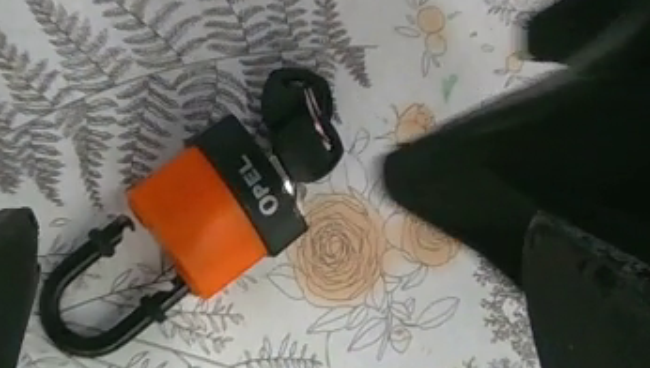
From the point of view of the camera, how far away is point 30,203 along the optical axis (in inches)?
9.61

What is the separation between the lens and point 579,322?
0.404 ft

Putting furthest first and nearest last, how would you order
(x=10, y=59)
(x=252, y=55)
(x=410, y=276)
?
(x=410, y=276), (x=252, y=55), (x=10, y=59)

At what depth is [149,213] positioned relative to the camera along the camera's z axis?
0.244 m

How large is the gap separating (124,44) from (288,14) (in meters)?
0.062

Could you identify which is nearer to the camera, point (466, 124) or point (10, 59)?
point (466, 124)

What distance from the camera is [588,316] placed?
12.0cm

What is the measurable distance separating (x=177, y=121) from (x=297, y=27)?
5.8cm

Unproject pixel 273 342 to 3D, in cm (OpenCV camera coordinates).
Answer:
(-1.8, 5.3, 27.7)

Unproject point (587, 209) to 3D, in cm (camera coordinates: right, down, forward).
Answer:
(4.9, 0.4, 15.5)

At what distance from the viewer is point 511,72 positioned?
0.334 metres

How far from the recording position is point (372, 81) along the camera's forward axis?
304mm

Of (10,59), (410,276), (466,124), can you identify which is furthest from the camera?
(410,276)

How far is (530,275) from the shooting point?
147 millimetres

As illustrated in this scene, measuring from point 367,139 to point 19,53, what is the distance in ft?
0.413

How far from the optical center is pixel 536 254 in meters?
0.145

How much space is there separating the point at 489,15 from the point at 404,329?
0.431 feet

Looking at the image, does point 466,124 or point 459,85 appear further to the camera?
point 459,85

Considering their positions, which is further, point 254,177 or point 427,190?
point 254,177

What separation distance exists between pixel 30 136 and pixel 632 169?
0.177 meters

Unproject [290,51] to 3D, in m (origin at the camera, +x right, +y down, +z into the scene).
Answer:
(-0.013, -0.048, 0.289)

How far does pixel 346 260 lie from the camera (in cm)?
29.3

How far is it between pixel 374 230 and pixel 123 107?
10.1cm
